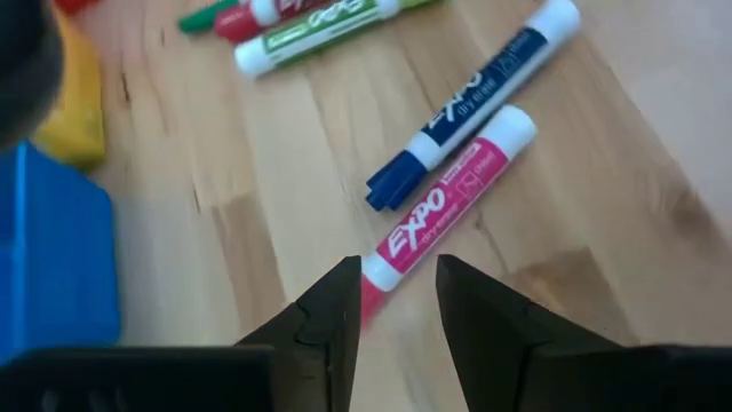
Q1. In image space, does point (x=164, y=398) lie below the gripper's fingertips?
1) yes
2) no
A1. 1

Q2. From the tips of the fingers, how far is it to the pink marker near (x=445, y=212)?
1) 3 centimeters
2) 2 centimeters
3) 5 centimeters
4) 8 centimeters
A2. 3

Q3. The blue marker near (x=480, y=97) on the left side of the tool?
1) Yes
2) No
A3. 2

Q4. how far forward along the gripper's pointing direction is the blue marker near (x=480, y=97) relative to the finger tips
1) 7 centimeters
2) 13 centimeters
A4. 1

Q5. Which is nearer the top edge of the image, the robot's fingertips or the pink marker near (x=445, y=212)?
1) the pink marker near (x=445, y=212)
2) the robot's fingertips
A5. 1

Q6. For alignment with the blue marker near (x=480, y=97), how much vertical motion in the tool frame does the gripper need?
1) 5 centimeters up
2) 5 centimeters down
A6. 1

